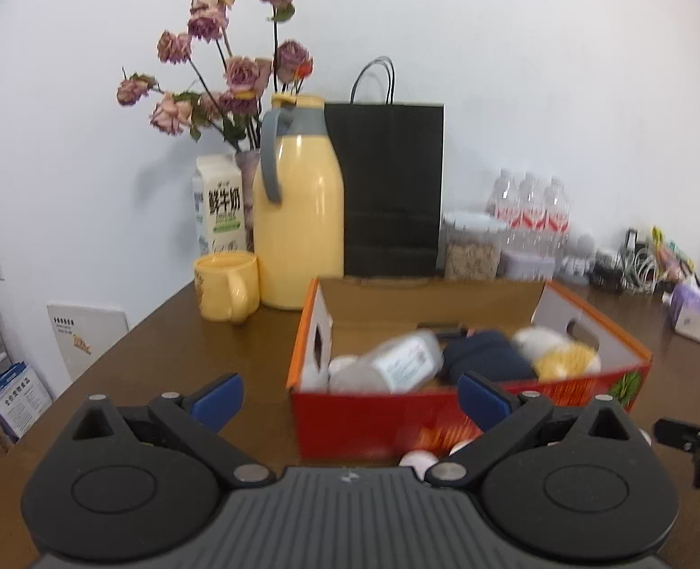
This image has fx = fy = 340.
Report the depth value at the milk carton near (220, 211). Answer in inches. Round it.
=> 21 in
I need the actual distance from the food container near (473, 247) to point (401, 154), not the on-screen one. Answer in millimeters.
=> 209 mm
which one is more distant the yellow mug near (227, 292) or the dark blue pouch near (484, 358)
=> the yellow mug
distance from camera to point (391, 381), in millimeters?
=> 247 mm
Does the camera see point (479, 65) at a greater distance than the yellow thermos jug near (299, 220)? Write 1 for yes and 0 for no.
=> 1
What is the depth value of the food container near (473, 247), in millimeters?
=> 576 mm
